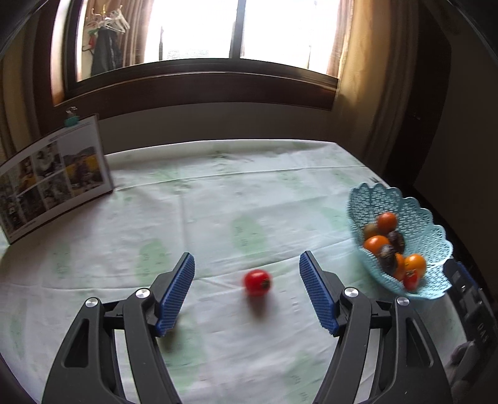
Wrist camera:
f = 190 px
Query: How broad is the red tomato at column 257, row 282? Give it in centimeters. Leave out the unit.
Result: 2.6
Query: How far into the scene is the pale green-patterned tablecloth at column 218, row 192, counting from the camera? Give it in centimeters. Leave out the unit.
Result: 30.1
Query: Give me the depth of the red tomato at column 257, row 282. Give it in centimeters. Leave out the unit.
Result: 16.9
